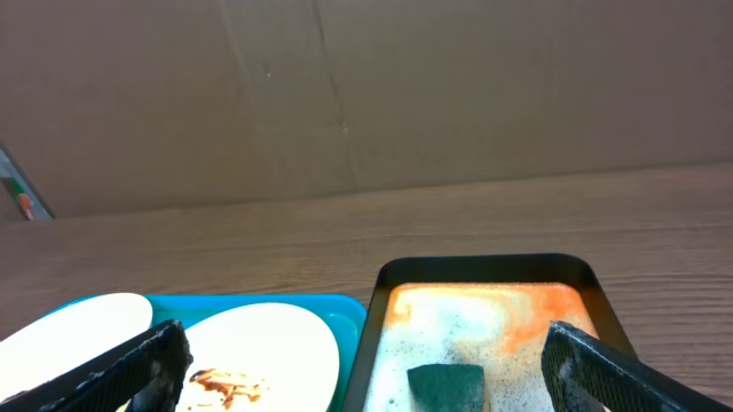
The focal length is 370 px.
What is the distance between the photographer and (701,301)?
31.3 centimetres

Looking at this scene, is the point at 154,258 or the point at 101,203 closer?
the point at 154,258

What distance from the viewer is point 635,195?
0.489m

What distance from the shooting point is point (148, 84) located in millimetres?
645

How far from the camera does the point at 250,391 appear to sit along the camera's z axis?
0.309 metres

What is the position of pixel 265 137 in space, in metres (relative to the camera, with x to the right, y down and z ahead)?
(-0.171, -0.116, 0.646)

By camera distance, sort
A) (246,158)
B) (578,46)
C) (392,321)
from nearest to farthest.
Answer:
(392,321) < (578,46) < (246,158)

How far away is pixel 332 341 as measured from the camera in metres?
0.319

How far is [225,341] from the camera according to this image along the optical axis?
14.38 inches

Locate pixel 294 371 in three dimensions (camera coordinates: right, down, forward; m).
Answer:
(-0.059, 0.144, 0.320)

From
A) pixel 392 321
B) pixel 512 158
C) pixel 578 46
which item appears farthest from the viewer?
pixel 512 158

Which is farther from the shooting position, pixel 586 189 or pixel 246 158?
pixel 246 158

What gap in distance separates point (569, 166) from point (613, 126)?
0.078 m

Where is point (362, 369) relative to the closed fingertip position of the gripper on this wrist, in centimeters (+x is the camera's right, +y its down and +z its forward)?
(0.0, 9.5, 19.7)

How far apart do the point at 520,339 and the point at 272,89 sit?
0.506 metres

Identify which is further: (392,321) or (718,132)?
(718,132)

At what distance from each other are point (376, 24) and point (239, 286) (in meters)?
0.404

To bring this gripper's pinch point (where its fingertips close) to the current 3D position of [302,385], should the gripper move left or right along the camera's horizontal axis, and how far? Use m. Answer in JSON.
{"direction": "left", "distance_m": 0.050}

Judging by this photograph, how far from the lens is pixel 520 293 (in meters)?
0.347

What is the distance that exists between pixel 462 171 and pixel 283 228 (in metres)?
0.302

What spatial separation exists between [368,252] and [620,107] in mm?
404

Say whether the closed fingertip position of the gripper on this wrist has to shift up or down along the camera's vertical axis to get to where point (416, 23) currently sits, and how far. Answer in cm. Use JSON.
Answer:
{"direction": "up", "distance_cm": 28.8}

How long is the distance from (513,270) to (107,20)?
720 millimetres

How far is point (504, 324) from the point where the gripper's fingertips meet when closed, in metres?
0.263

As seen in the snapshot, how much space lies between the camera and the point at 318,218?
0.601 metres

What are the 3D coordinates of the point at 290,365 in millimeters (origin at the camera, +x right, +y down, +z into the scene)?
(-64, 143, 328)

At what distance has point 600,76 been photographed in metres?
0.501
